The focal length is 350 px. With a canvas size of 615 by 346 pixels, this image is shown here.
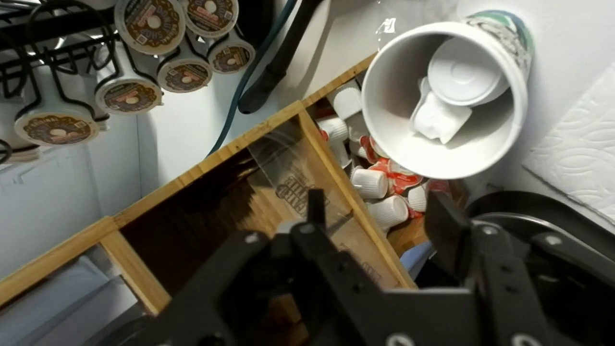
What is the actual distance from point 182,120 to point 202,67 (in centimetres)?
31.2

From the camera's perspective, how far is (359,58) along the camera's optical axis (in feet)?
1.137

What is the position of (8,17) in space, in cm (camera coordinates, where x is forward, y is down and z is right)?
(23.5, -10.4, -20.1)

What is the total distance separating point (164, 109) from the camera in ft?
2.091

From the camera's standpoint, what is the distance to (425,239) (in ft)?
1.050

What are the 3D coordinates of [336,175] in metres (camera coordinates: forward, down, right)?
(0.247, 0.001, 0.018)

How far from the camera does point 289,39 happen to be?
34.5cm

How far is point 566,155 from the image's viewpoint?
0.908 feet

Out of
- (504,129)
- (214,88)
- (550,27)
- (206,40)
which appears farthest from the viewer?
(214,88)

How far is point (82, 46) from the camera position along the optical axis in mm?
267

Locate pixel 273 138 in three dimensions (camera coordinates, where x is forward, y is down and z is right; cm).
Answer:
(23.7, -2.4, -2.5)

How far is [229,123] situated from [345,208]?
0.966 ft

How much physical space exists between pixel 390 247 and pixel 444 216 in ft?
0.392

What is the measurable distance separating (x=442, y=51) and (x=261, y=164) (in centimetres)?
12.5

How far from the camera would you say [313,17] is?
353 mm

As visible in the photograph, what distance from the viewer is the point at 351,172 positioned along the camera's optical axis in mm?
355

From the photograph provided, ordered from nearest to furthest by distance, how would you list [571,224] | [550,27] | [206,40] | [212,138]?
[550,27] < [571,224] < [206,40] < [212,138]

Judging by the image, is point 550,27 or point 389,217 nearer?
point 550,27

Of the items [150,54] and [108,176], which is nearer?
[150,54]

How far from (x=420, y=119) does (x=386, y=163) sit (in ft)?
0.396

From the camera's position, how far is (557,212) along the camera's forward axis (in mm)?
289

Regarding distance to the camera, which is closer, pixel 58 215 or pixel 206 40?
pixel 206 40

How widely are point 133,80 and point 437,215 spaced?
254 mm
